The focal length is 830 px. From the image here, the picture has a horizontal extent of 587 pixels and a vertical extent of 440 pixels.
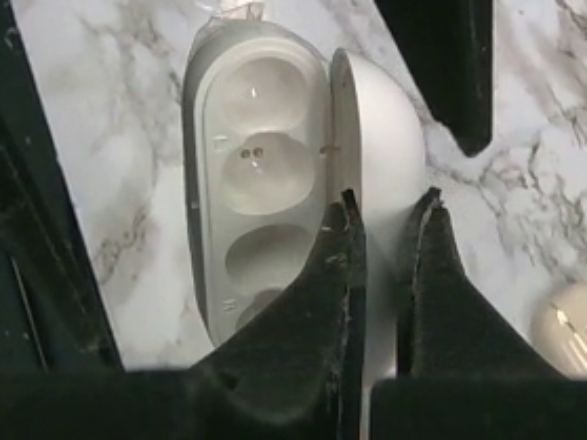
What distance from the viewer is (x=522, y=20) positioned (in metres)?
0.468

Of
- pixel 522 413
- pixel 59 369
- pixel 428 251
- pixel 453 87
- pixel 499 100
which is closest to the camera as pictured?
pixel 522 413

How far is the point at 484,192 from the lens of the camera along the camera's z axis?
17.74 inches

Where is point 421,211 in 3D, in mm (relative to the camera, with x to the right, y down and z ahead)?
(21, -1, 136)

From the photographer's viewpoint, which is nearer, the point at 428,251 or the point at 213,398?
the point at 213,398

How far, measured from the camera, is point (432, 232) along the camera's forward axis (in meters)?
0.124

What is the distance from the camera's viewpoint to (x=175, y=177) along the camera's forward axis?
1.454 ft

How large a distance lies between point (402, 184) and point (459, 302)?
0.043m

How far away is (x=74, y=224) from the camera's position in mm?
439

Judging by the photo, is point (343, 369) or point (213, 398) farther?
point (343, 369)

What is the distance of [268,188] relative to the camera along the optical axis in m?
0.150

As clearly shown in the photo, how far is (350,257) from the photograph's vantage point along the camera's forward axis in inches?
4.54

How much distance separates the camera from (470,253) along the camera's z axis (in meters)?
0.445

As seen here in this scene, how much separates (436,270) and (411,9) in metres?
0.088

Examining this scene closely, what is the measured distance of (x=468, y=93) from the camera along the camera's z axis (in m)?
0.172

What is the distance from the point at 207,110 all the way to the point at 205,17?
1.085ft

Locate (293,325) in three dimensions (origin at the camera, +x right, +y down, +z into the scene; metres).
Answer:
(0.000, 0.011, 0.093)

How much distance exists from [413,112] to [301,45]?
0.023 metres

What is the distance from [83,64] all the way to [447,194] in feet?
0.674

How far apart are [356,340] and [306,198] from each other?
0.213 ft

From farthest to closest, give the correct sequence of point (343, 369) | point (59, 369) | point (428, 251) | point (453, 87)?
point (59, 369) → point (453, 87) → point (428, 251) → point (343, 369)

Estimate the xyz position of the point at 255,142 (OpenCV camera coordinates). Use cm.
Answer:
(-0.6, -1.4, 14.6)
